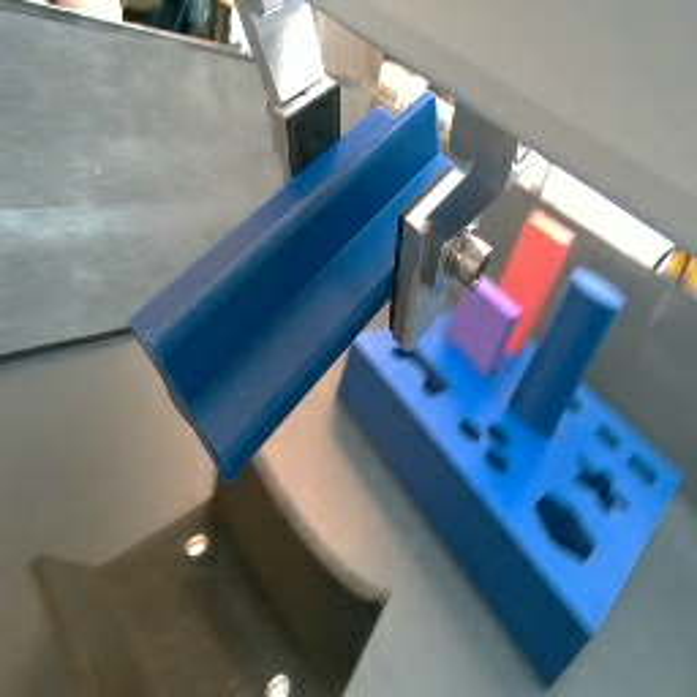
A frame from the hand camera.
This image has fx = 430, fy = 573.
What's the camera's distance to the spot at pixel (477, 502) in m?
=> 0.292 meters
depth from camera for the spot at pixel (662, 434)
(Unit: m)
=> 0.467 meters
Which is nearer to the camera, would you say: the spot at pixel (55, 273) or the spot at pixel (524, 322)?
=> The spot at pixel (55, 273)
Please determine how far apart the spot at pixel (55, 273) and the spot at pixel (524, 322) are. (Unit: m)
=> 0.419 meters
Determine the distance from the spot at pixel (477, 502) to the spot at pixel (570, 608). (Unit: m)
=> 0.070 meters
Please tell me whether the spot at pixel (570, 608) or the spot at pixel (104, 428) is farther from the camera.
=> The spot at pixel (104, 428)
